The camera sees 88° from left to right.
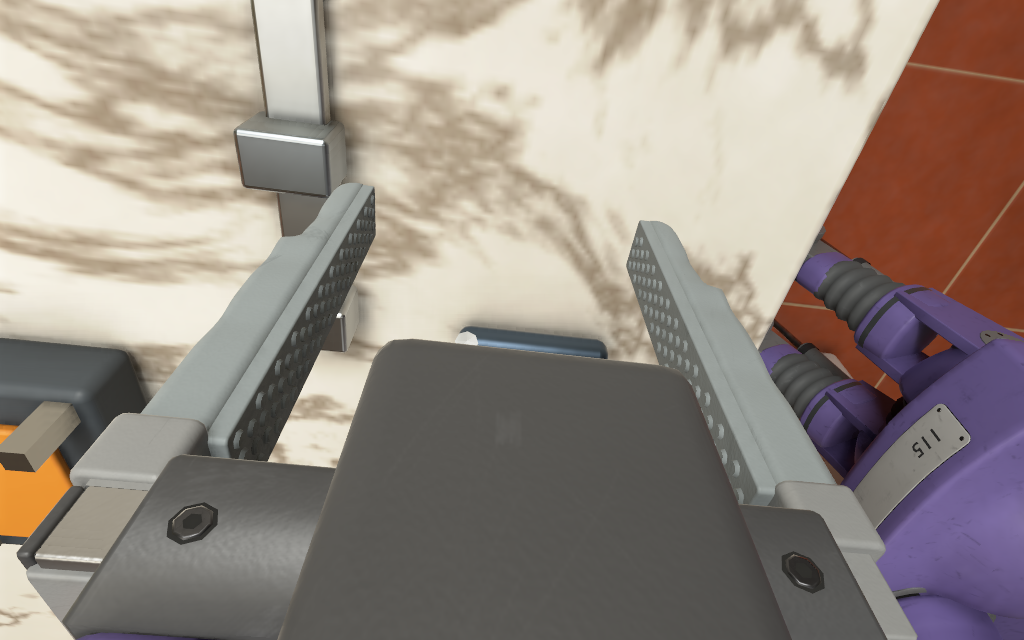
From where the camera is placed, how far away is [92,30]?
25.0 cm

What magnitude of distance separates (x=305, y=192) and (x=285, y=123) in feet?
0.112

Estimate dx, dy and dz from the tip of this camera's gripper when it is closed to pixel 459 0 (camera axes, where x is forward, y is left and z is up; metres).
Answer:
(0.077, 0.022, 0.118)

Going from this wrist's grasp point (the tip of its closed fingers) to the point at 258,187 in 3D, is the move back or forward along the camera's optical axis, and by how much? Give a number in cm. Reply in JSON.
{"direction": "forward", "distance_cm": 9.3}

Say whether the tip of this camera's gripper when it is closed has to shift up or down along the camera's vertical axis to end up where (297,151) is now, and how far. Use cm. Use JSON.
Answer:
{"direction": "up", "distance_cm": 5.0}

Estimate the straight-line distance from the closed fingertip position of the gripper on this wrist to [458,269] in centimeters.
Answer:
16.3

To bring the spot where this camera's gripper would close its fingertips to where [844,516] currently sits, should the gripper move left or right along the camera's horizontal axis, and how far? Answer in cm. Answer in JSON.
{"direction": "right", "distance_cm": 5.1}

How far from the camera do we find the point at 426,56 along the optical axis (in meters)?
0.256

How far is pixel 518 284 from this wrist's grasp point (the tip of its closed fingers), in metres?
0.166

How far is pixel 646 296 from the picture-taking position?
0.146m

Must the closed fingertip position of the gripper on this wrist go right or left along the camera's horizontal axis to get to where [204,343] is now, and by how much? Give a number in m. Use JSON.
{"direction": "left", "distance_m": 0.052}

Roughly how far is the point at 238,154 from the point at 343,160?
0.163 ft

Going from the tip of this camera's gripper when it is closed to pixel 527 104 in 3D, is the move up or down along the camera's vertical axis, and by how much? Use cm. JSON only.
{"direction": "up", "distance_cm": 8.1}

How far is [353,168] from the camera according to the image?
0.947ft

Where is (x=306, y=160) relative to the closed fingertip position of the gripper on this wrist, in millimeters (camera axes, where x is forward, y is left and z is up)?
(85, 96, 47)

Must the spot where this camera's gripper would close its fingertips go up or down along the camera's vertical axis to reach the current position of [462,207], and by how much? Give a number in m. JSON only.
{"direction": "up", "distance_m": 0.035}

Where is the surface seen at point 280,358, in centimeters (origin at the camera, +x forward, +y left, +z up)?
(9.5, 4.2, -0.7)

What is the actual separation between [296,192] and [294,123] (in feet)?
0.110

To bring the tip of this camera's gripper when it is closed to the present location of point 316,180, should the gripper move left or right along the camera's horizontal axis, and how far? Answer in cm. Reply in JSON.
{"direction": "left", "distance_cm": 9.3}

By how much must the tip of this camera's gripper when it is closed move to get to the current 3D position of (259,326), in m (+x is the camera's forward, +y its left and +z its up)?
(-0.068, 0.045, -0.030)
